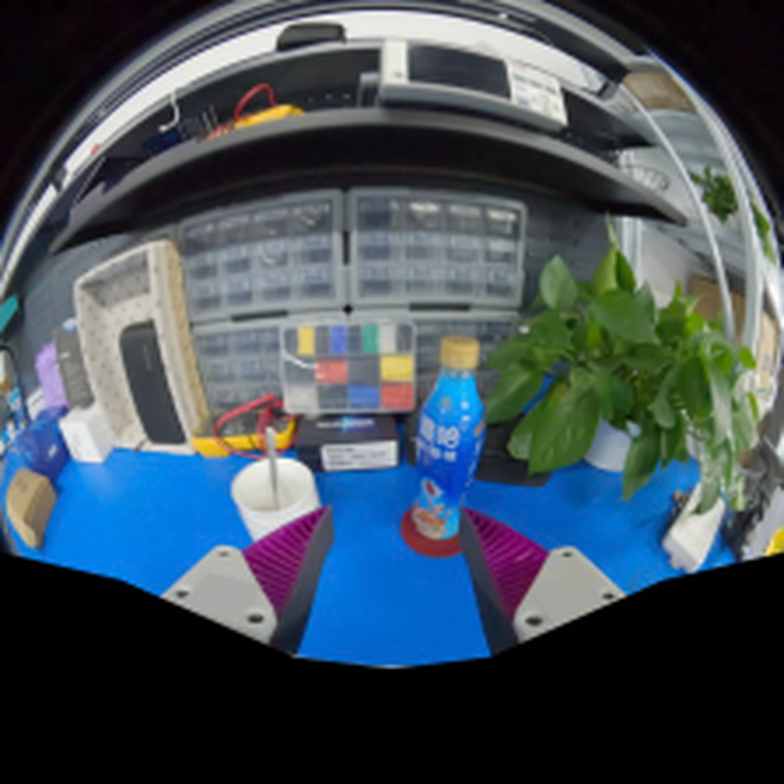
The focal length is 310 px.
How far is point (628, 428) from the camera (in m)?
0.30
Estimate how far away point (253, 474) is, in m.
0.29
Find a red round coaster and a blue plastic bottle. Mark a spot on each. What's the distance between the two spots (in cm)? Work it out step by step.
Red round coaster: pixel (435, 547), depth ~ 30.2 cm
Blue plastic bottle: pixel (449, 439), depth ~ 24.2 cm
Difference in the image plane ~ 13.3 cm
Depth difference = 30.2 - 24.2 = 6.0 cm
Straight-line distance = sqrt(difference in the image plane**2 + depth difference**2) = sqrt(13.3**2 + 6.0**2) = 14.6 cm
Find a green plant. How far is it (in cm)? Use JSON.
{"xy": [610, 355], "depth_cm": 30.0}
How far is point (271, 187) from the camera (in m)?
0.46
